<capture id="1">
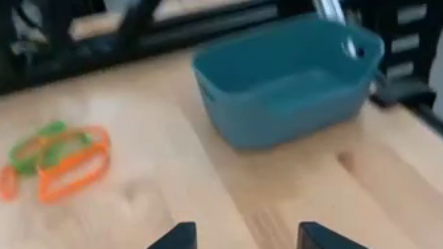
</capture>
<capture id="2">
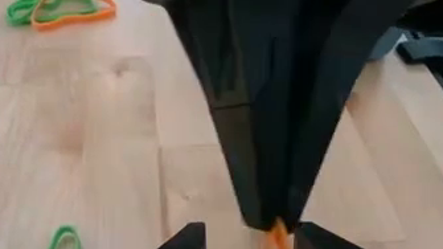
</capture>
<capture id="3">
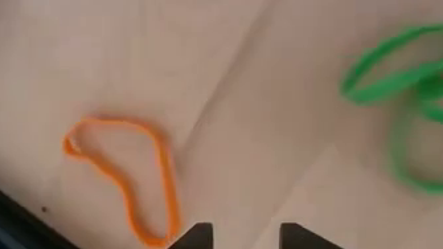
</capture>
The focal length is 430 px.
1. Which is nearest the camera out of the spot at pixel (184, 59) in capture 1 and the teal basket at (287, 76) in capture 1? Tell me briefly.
The teal basket at (287, 76) in capture 1, it seems.
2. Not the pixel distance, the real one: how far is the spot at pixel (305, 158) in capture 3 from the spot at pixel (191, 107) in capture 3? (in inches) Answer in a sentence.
It's about 1.9 inches.
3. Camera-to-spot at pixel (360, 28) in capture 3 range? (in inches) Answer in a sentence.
It's roughly 5.8 inches from the lens.
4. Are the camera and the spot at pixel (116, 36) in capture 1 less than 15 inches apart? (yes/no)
no
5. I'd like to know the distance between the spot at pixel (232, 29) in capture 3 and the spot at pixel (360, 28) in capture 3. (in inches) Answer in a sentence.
I get 1.7 inches.
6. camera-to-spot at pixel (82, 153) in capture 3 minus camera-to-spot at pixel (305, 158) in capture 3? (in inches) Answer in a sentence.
It's 1.1 inches farther away.
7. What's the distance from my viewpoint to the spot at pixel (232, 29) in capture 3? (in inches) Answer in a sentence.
The spot at pixel (232, 29) in capture 3 sits about 6.3 inches away.
